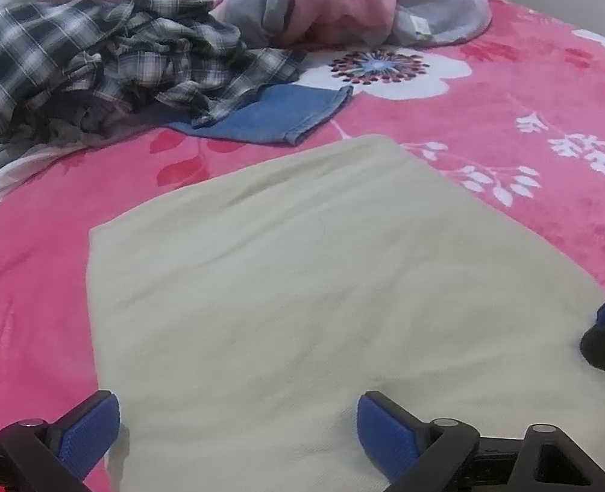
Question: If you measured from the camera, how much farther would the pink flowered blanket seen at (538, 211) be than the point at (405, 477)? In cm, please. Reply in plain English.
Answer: The front-to-back separation from the point at (405, 477) back to the pink flowered blanket seen at (538, 211) is 20.8 cm.

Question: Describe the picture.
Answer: A piece of beige cloth lies flat in front of a gripper with blue pads, with a plaid cloth and other fabrics piled behind it.

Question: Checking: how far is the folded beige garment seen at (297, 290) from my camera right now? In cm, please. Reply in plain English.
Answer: The distance between the camera and the folded beige garment seen at (297, 290) comes out to 20.4 cm.

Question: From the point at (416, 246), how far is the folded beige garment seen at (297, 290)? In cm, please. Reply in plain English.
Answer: A string stretched from the point at (416, 246) to the folded beige garment seen at (297, 290) would measure 6.5 cm.

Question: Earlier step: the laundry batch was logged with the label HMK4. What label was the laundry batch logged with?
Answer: HMK4

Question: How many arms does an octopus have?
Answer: An octopus has eight arms.

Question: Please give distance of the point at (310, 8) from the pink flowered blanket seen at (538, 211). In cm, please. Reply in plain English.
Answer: A straight line from the point at (310, 8) to the pink flowered blanket seen at (538, 211) would be 40.2 cm long.

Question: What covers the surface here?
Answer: The surface is covered by a pink blanket with a floral pattern.

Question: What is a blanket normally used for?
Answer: Keeping warm

